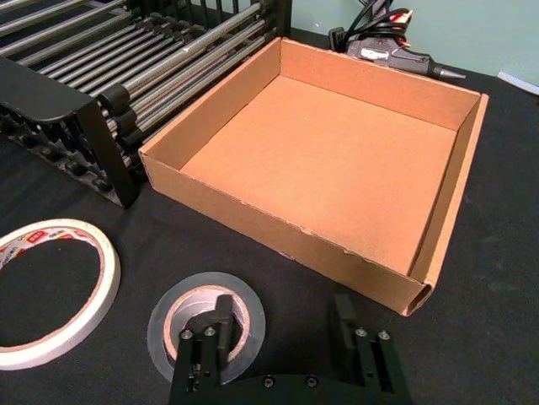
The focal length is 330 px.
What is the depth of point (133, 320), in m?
0.193
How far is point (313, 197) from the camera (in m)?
0.251
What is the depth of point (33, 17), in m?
0.318
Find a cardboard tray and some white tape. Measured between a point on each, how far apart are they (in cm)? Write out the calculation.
Cardboard tray: at (332, 156), depth: about 28.0 cm
White tape: at (30, 354), depth: about 17.1 cm
Gap across the image: about 21.3 cm
Depth gap = 28.0 - 17.1 = 10.9 cm
Straight-line distance = sqrt(gap across the image^2 + depth gap^2) = sqrt(21.3^2 + 10.9^2) = 23.9 cm
